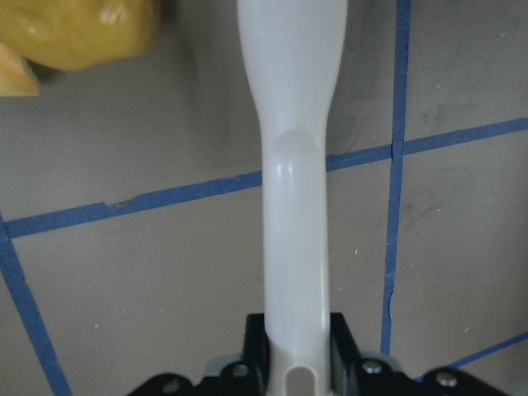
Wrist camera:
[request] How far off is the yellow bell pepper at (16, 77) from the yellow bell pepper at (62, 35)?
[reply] About 40 millimetres.
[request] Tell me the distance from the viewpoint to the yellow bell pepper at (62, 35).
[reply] About 135 millimetres.
